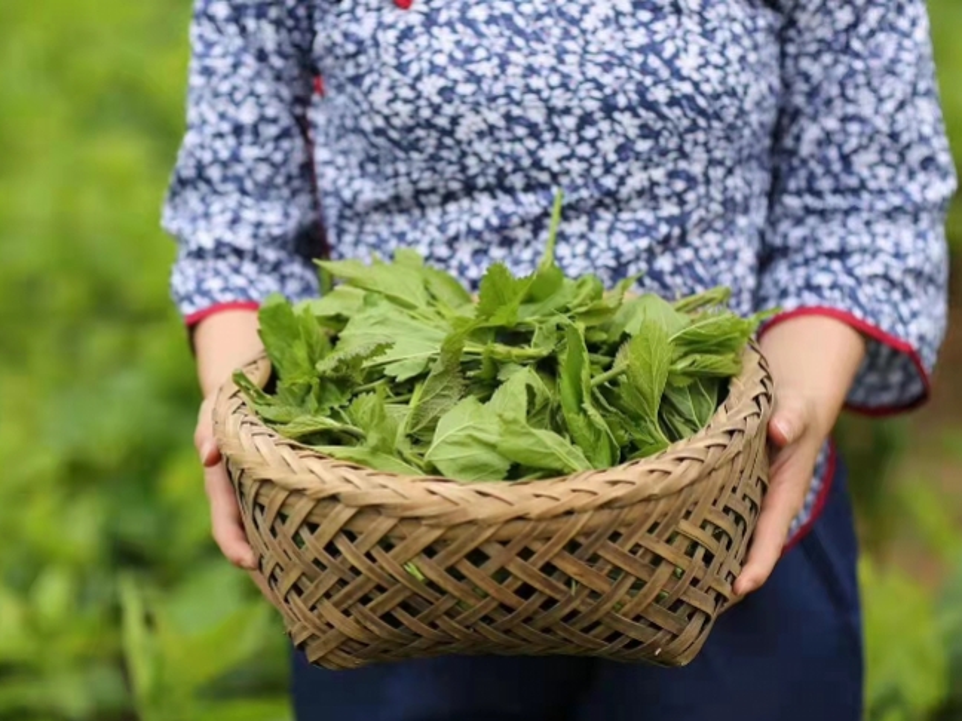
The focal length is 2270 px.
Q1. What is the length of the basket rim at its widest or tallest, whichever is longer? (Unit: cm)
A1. ~32 cm

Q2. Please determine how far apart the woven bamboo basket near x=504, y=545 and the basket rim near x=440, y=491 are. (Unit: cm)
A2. ~5 cm

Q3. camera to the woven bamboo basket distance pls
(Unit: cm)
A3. ~131 cm

